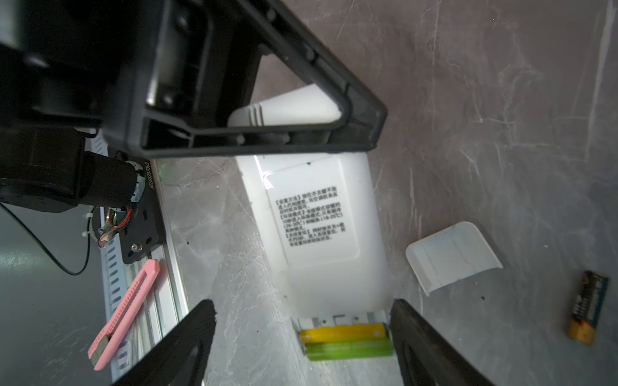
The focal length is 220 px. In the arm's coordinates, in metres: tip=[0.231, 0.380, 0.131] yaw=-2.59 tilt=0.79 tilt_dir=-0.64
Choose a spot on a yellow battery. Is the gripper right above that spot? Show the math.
Yellow battery: at (341, 331)
Spot straight below the gripper: (304, 307)
Error right in the image ~ 0.014 m
Error up in the image ~ -0.012 m
Image right, in the arm's axes = (cos(yaw), sin(yaw)) = (cos(-2.59), sin(-2.59)) = (-0.852, -0.524)
Image up, in the arm's axes = (-sin(yaw), cos(yaw)) = (0.524, -0.852)
Move = error right * image right + error up * image up = 0.014 * (-0.852, -0.524) + (-0.012) * (0.524, -0.852) = (-0.018, 0.003) m
New position = tip + move = (0.231, 0.380) + (-0.018, 0.003) = (0.213, 0.383) m
Distance to move = sqrt((-0.018)**2 + 0.003**2) = 0.018 m
Lined up (within 0.02 m)? 0.018 < 0.02, so yes
